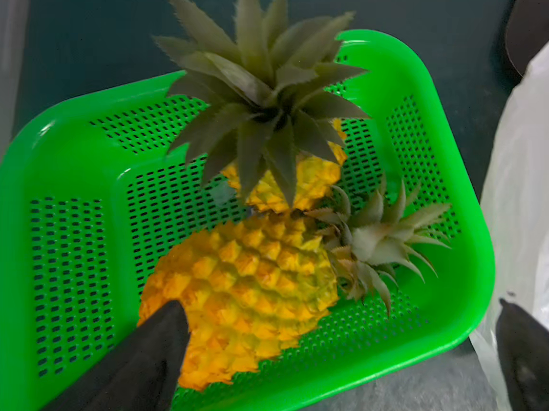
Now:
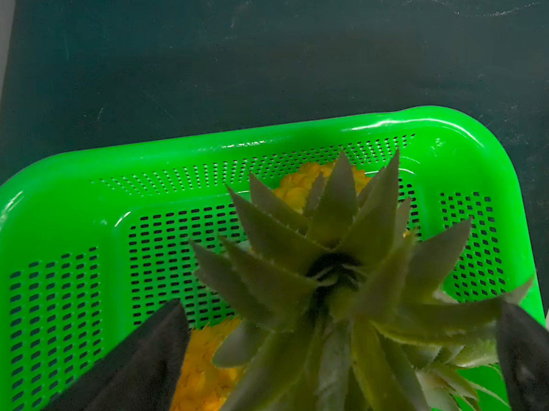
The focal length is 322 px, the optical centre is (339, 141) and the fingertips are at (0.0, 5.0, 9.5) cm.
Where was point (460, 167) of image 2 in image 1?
[389, 81]
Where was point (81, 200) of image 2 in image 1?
[85, 143]
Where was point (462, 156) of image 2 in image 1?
[388, 71]
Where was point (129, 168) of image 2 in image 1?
[123, 106]
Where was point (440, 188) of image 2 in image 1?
[385, 113]
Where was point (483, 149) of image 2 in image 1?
[398, 55]
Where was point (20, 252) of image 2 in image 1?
[39, 185]
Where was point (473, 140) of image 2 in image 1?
[391, 51]
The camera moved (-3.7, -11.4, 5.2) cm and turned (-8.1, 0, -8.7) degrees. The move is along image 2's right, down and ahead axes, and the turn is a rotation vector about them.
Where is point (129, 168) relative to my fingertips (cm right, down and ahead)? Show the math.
Match in image 1: (123, 106)
Lens distortion: small
With the camera's turn undone = (123, 106) rotated by (8.1, 0, 8.7) degrees = (127, 25)
Shift in y = 25 - 168 = -143 px
Pixels from centre = 25 - 141 = -116 px
Depth = (focal length * move down - pixels from centre * move ahead) / shift = (322 * (-11.4) - (-116) * 5.2) / (-143) = (-3670.8 - (-603.2)) / (-143) = -3067.6 / (-143) = 21.5 cm
Right of the camera = (x - centre x) * depth / focal length = (129 - 339) * 21.5 / 322 = -14.0 cm
Down from the camera = (y - centre y) * depth / focal length = (168 - 141) * 21.5 / 322 = 1.8 cm
From the fingertips = (right, down, depth) - fingertips = (-14.0, 1.8, 21.5) - (0.0, 5.0, 9.5) = (-14.0, -3.2, 12.0) cm
Between the fingers? no
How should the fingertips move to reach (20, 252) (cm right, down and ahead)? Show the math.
Match in image 1: (39, 185)
Lens distortion: small
With the camera's turn undone = (39, 185) rotated by (8.1, 0, 8.7) degrees = (39, 94)
Shift in y = 94 - 252 = -158 px
Pixels from centre = 94 - 141 = -47 px
Depth = (focal length * move down - pixels from centre * move ahead) / shift = (322 * (-11.4) - (-47) * 5.2) / (-158) = (-3670.8 - (-244.4)) / (-158) = -3426.4 / (-158) = 21.7 cm
Right of the camera: about -21.6 cm
Down from the camera: about 7.1 cm
From the fingertips = (right, down, depth) - fingertips = (-21.6, 7.1, 21.7) - (0.0, 5.0, 9.5) = (-21.6, 2.1, 12.2) cm
Between the fingers? no
